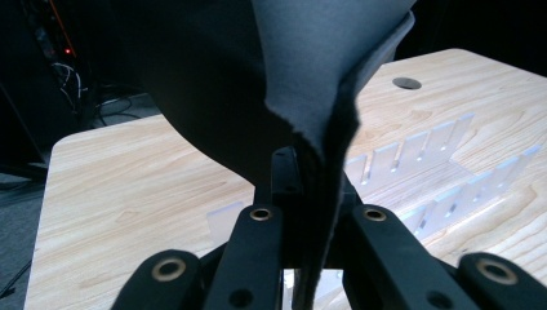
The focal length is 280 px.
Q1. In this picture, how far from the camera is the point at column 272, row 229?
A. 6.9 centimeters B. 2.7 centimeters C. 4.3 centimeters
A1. A

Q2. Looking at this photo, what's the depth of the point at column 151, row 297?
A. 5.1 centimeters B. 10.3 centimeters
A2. A

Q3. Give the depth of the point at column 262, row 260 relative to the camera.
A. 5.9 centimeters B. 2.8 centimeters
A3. A

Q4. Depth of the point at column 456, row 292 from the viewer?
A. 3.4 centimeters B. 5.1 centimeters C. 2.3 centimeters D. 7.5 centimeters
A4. B

